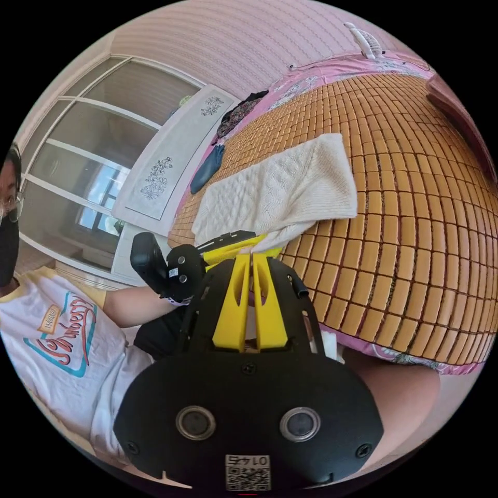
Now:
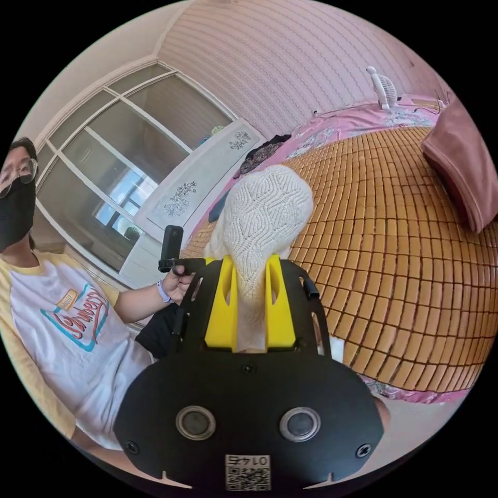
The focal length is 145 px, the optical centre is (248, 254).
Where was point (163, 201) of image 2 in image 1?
[139, 185]
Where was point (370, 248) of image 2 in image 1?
[405, 186]
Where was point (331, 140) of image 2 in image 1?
[317, 85]
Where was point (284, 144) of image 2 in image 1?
[262, 100]
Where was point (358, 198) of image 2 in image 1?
[372, 132]
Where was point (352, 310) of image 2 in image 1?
[404, 272]
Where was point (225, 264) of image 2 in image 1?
moved
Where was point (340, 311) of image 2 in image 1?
[388, 274]
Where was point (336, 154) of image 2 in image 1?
[328, 95]
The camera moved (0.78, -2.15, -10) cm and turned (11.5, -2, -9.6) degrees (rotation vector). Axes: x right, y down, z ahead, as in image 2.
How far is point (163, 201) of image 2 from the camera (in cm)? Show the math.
In image 1: (139, 185)
Lens distortion: too large to triangulate
Depth by eye ≈ 118.1 cm
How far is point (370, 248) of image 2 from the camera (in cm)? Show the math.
In image 1: (405, 186)
Lens distortion: too large to triangulate
Depth by eye ≈ 22.4 cm
